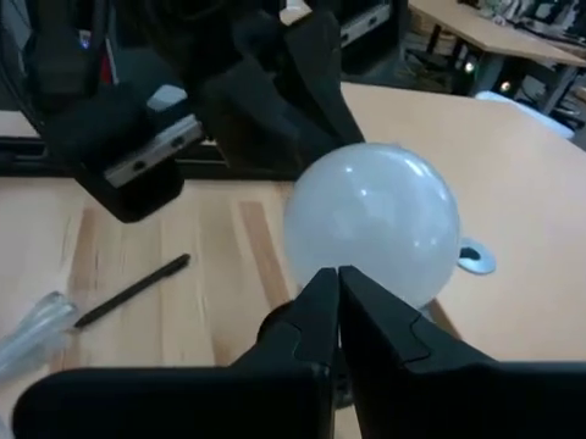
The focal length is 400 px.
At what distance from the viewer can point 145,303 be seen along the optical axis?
0.410m

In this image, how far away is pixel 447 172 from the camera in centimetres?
75.0

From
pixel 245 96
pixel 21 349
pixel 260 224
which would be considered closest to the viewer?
pixel 245 96

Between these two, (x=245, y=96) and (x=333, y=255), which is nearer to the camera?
(x=333, y=255)

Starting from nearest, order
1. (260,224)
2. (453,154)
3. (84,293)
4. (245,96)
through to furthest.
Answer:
(245,96) < (84,293) < (260,224) < (453,154)

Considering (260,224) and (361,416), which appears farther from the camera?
(260,224)

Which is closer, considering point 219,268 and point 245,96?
point 245,96

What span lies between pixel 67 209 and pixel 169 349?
9.58 inches

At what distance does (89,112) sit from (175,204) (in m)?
0.390

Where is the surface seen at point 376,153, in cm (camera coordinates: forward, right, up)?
(11.8, 2.5, 2.0)

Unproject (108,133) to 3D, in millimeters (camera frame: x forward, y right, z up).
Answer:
(160, -73, 34)

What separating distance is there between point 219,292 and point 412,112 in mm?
735

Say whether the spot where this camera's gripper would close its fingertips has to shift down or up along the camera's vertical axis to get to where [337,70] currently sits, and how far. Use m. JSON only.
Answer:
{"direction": "up", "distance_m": 0.085}

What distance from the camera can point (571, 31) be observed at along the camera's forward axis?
2.752m

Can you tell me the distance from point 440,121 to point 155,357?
33.57 inches

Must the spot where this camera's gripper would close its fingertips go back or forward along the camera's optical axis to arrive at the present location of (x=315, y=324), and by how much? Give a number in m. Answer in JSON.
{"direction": "back", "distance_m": 0.037}

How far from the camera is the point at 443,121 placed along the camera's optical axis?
3.167 feet

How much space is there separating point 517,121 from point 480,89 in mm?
1566

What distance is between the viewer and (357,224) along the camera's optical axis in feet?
0.360

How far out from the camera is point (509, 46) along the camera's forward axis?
2135mm

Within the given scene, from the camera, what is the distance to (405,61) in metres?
3.689

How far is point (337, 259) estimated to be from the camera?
0.111 meters

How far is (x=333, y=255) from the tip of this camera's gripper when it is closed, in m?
0.009

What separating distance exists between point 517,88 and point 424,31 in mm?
1653

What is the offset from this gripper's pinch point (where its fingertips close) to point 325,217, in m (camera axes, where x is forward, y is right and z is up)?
(0.004, -0.006, 0.018)

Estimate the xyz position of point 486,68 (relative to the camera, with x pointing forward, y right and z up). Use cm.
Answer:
(235.3, 118.6, 92.3)

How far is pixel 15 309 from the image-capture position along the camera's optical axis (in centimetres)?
38.0
